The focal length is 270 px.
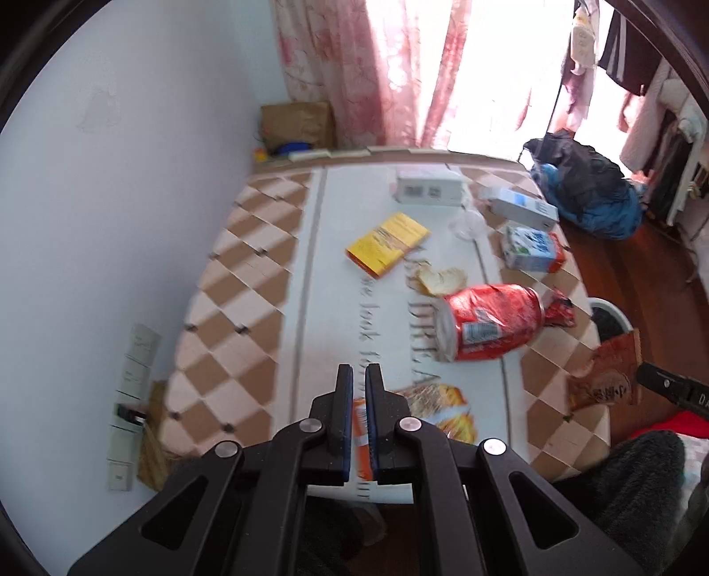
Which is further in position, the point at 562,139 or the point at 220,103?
the point at 562,139

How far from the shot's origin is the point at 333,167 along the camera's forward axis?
462 millimetres

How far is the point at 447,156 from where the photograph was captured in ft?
1.501

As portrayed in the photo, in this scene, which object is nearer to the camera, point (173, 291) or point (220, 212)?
point (173, 291)

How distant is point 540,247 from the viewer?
0.294 m

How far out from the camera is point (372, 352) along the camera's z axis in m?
0.287

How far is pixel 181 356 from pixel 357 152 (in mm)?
471

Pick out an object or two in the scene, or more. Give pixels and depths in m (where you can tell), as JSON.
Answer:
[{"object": "yellow box", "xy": [388, 244], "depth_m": 0.340}, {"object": "clear cup", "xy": [468, 224]}, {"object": "checkered table", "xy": [248, 293], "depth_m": 0.340}, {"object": "orange-yellow snack wrapper", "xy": [437, 410]}, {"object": "white box", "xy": [428, 188], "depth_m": 0.367}]

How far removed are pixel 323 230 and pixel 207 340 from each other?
8.68 inches

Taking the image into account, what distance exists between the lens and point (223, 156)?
797mm

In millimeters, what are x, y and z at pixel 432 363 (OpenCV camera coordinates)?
(79, 66, 274)

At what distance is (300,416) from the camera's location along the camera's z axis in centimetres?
25.9

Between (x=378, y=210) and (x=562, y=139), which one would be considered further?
(x=562, y=139)

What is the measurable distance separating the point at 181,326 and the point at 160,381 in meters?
0.181

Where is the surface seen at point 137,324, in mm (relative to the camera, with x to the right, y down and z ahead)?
(-541, 59, 511)

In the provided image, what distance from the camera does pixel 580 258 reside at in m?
0.823

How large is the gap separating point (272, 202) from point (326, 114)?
78.5cm

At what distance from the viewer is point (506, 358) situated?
0.265 metres
